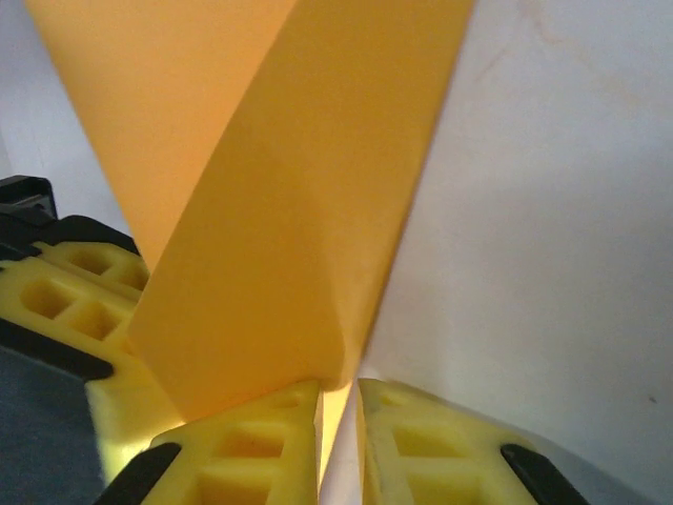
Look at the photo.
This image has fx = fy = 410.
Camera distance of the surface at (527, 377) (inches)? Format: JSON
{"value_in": 2.7}
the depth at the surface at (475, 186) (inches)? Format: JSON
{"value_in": 2.6}
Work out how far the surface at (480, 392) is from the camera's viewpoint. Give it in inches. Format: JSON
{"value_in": 3.0}
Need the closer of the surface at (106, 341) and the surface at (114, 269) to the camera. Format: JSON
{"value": "surface at (106, 341)"}
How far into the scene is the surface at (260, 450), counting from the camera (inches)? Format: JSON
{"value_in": 2.9}
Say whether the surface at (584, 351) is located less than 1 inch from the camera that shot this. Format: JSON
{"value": false}
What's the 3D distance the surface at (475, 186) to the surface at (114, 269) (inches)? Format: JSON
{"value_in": 3.6}
